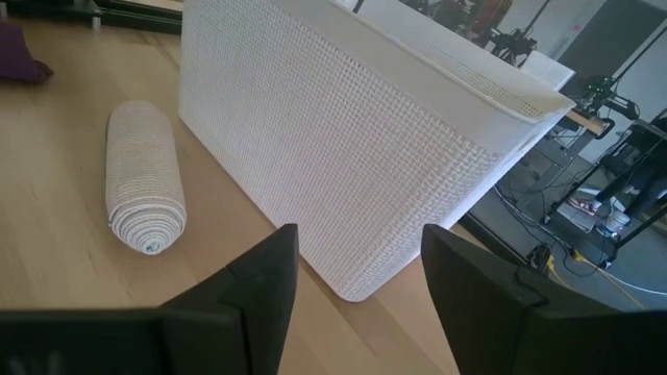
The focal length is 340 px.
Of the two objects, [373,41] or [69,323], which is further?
[373,41]

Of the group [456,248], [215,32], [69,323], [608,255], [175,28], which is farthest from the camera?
[608,255]

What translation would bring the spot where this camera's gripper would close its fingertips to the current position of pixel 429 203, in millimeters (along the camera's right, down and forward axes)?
(54, -8, 118)

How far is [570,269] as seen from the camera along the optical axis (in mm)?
2389

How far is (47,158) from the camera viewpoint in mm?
301

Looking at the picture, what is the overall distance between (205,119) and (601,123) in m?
3.24

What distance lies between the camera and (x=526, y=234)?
2.49 meters

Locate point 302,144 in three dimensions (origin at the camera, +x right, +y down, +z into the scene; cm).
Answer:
(-2.6, -3.6, 28.6)

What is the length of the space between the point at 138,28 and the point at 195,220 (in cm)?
43.7

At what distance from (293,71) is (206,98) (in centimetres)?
14.5

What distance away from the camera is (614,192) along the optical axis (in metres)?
3.17

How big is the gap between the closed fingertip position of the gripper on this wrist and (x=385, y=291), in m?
0.26

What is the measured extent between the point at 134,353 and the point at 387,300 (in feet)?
1.10

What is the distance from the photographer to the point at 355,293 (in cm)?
30.6

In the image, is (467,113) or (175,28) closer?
(467,113)

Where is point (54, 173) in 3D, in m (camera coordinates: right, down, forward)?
(-0.244, -0.012, 0.293)

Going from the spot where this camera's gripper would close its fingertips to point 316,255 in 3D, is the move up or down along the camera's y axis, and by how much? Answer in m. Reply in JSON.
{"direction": "down", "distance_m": 0.046}

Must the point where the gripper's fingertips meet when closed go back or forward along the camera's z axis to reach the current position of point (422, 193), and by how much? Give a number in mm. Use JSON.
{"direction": "forward", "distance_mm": 116}

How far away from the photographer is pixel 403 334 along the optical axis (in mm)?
321

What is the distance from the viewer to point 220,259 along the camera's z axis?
0.979ft

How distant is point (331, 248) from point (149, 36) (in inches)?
19.97

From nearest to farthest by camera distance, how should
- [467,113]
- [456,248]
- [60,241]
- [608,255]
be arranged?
[456,248] < [467,113] < [60,241] < [608,255]

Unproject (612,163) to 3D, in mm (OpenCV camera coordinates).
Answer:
(2476, -216, 2982)

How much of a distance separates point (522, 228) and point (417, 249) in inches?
105.04

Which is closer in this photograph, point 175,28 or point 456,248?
point 456,248

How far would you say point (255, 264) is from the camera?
3.03 inches

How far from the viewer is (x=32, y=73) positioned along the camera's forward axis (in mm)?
356
